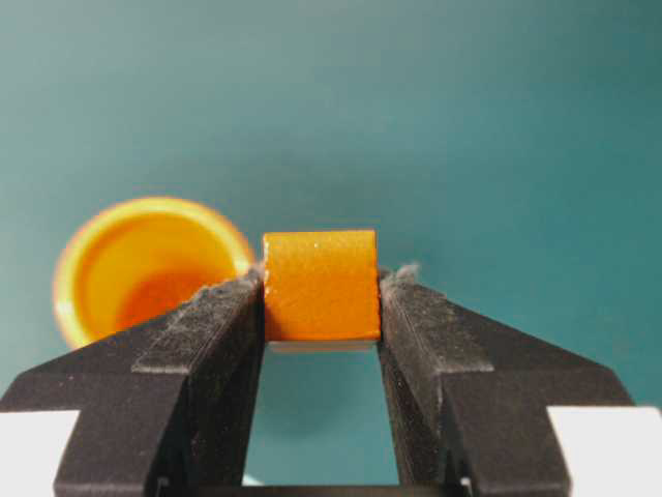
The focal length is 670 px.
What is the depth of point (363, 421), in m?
0.259
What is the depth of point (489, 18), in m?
0.338
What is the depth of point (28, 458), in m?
0.078
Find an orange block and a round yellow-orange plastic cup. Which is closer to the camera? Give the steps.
Orange block: pixel (321, 273), depth ≈ 15.2 cm
Round yellow-orange plastic cup: pixel (146, 253), depth ≈ 24.1 cm
Compare the depths: 15.2 < 24.1
Closer: orange block
